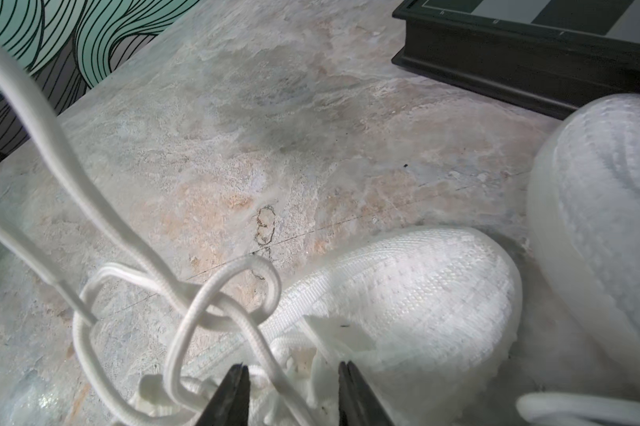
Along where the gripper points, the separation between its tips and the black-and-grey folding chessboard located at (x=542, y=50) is 5in.
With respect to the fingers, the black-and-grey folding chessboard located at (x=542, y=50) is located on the right.
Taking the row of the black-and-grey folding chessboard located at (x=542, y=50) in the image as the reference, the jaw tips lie below it.
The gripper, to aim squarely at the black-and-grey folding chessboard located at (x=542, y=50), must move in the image up.
